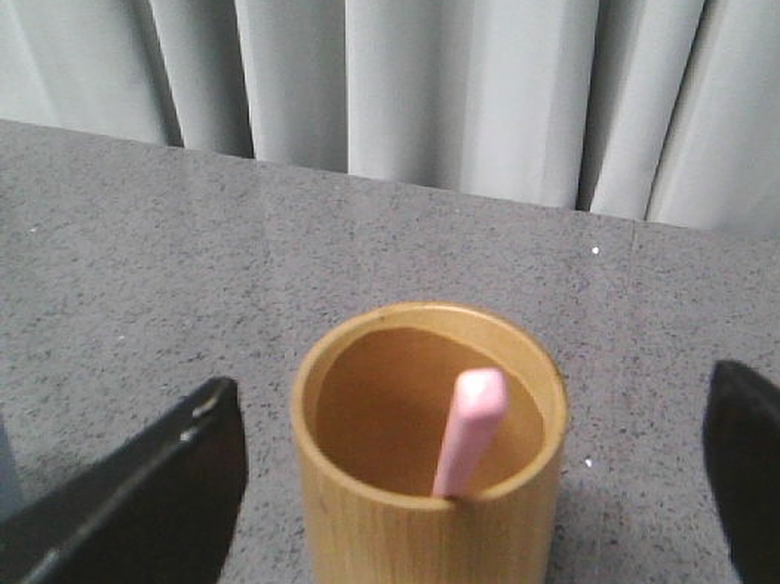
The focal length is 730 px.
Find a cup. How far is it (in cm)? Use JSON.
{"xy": [374, 386], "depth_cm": 25.5}
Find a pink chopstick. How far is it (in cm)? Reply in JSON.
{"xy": [479, 400], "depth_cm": 10.9}
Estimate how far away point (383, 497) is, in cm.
18.6
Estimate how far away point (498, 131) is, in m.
0.56
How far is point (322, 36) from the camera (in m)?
0.57
